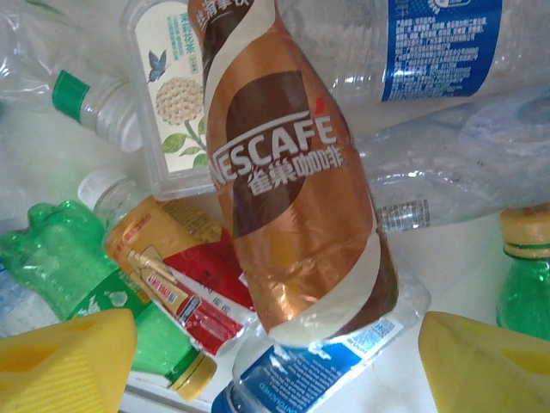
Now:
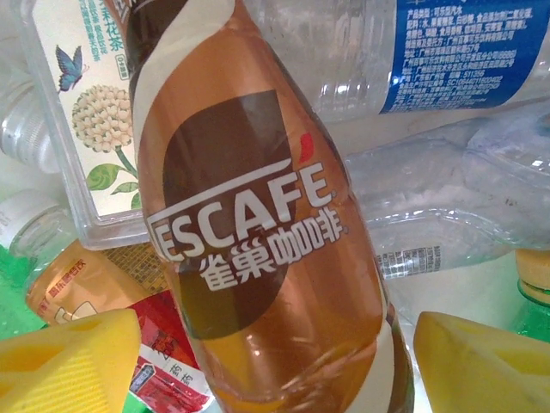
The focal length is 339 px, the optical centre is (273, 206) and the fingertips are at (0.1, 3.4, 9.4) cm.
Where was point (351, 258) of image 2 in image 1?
[349, 180]
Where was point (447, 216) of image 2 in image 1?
[432, 175]
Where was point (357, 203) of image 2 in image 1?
[356, 150]
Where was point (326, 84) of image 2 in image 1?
[338, 76]
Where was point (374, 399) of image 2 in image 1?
[362, 277]
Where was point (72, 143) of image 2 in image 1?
[154, 118]
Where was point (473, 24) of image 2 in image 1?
[444, 29]
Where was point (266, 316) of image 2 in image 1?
[290, 209]
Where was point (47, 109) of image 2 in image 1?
[138, 96]
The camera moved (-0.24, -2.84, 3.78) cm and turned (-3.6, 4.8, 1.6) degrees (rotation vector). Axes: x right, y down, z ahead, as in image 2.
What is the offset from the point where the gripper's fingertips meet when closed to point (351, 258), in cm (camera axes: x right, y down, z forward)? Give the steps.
Match in image 1: (349, 180)
Lens distortion: small
With the camera's turn undone = (349, 180) rotated by (3.6, -4.8, -1.6) degrees = (319, 157)
Parallax in y = 157 - 258 = -101 px
Pixels from centre = 157 - 206 = -49 px
Depth = (focal length * move down - pixels from centre * move ahead) / parallax = (339 * (-2.84) - (-49) * 3.78) / (-101) = (-962.76 - (-185.22)) / (-101) = -777.54 / (-101) = 7.7 cm
Right of the camera = (x - centre x) * depth / focal length = (351 - 273) * 7.7 / 339 = 1.8 cm
Down from the camera = (y - centre y) * depth / focal length = (258 - 206) * 7.7 / 339 = 1.2 cm
From the fingertips = (right, down, depth) - fingertips = (1.8, 1.2, 7.7) - (0.1, 3.4, 9.4) = (1.7, -2.2, -1.7) cm
Is that point where the fingertips would close? no
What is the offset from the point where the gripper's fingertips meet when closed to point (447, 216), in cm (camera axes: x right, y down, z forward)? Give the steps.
Match in image 1: (432, 175)
Lens distortion: small
With the camera's turn undone = (432, 175) rotated by (3.6, -4.8, -1.6) degrees = (399, 151)
Parallax in y = 151 - 216 = -65 px
Pixels from centre = 151 - 206 = -55 px
Depth = (focal length * move down - pixels from centre * move ahead) / parallax = (339 * (-2.84) - (-55) * 3.78) / (-65) = (-962.76 - (-207.9)) / (-65) = -754.86 / (-65) = 11.6 cm
Right of the camera = (x - centre x) * depth / focal length = (447 - 273) * 11.6 / 339 = 6.0 cm
Down from the camera = (y - centre y) * depth / focal length = (216 - 206) * 11.6 / 339 = 0.3 cm
From the fingertips = (right, down, depth) - fingertips = (6.0, 0.3, 11.6) - (0.1, 3.4, 9.4) = (5.9, -3.1, 2.2) cm
Is that point where the fingertips would close? no
